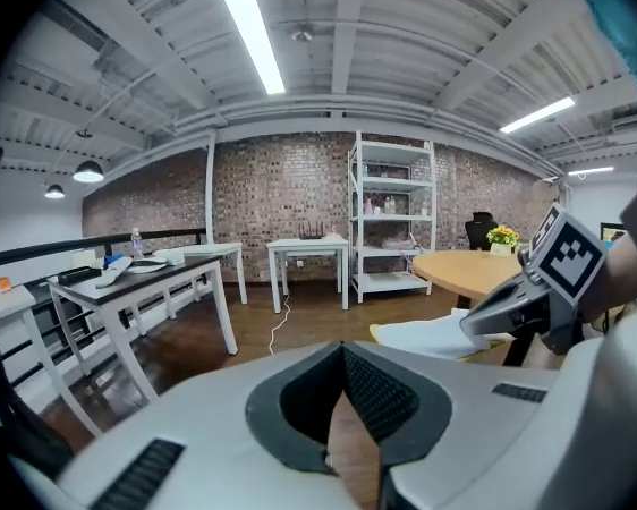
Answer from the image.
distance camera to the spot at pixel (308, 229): 2.50 metres
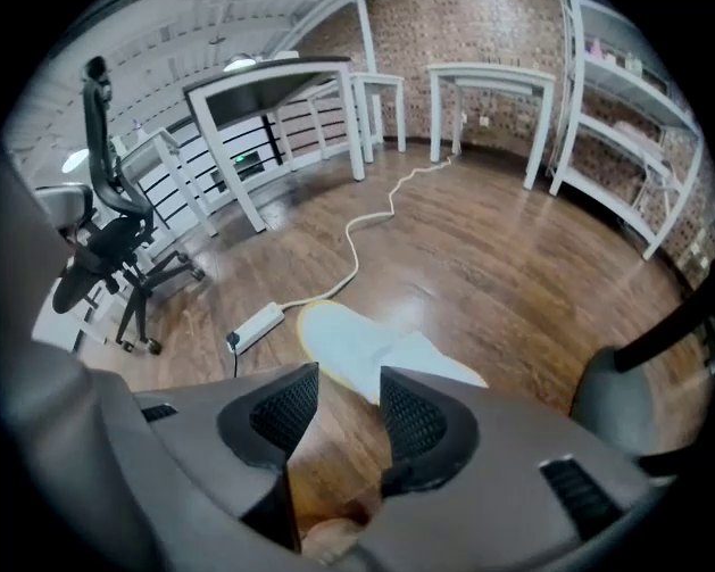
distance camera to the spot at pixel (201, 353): 0.42 metres
